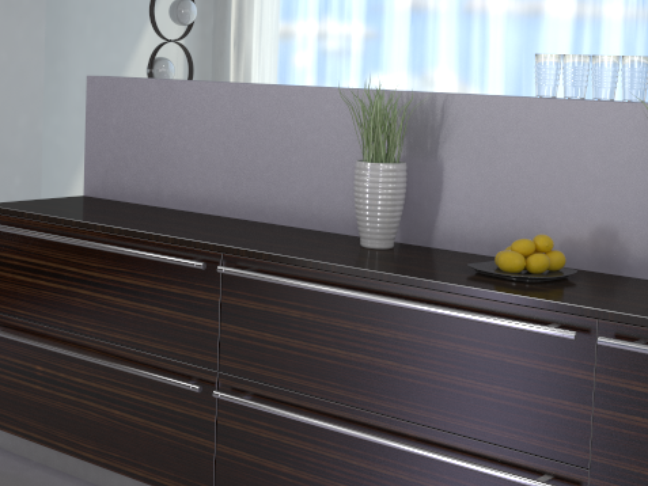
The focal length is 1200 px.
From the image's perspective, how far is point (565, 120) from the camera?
10.7ft

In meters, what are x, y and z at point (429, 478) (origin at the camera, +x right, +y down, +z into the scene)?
(0.25, 0.57, 3.06)

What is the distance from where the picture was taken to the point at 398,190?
343 centimetres

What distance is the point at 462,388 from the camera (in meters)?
2.98

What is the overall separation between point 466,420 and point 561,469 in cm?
25

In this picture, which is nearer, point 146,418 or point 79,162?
point 146,418

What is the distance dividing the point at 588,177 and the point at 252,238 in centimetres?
96

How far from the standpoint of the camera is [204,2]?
7825 mm

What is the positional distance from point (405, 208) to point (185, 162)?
89 centimetres

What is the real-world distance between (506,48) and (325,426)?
12.6 ft

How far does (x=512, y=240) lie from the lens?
340 cm

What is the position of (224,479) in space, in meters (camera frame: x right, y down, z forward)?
(-0.28, 0.67, 3.47)

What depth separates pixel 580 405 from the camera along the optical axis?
2.81 metres

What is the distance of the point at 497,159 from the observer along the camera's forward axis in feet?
11.1

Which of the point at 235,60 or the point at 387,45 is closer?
the point at 387,45

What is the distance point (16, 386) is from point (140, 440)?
1.93 feet

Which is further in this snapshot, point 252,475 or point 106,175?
point 106,175

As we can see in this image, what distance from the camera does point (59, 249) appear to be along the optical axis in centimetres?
381

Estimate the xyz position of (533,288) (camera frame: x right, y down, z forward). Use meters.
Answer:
(0.49, 0.11, 2.97)

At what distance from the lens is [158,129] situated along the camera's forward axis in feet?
13.6

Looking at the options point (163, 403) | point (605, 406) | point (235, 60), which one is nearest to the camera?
point (605, 406)

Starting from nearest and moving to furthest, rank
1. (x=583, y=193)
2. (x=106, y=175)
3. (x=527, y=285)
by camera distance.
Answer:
(x=527, y=285)
(x=583, y=193)
(x=106, y=175)

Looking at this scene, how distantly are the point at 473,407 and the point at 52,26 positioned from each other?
459cm
